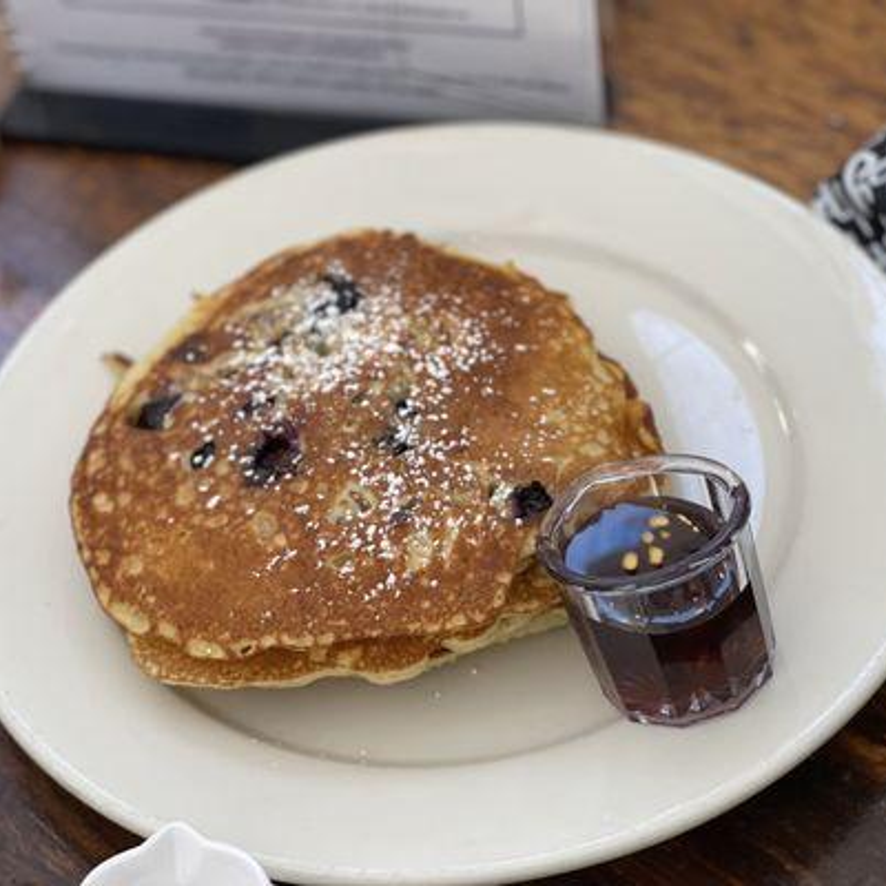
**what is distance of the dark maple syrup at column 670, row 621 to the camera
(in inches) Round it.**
about 24 inches

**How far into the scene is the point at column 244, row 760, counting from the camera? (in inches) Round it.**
about 26 inches

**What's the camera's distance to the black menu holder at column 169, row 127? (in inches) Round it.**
about 34 inches

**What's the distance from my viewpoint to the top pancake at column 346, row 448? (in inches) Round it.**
about 26 inches

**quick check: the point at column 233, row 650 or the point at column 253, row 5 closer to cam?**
the point at column 233, row 650

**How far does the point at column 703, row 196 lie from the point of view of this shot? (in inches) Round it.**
about 30 inches

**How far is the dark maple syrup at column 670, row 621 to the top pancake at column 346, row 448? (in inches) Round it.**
about 4 inches

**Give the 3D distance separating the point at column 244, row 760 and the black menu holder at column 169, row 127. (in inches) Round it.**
about 12 inches

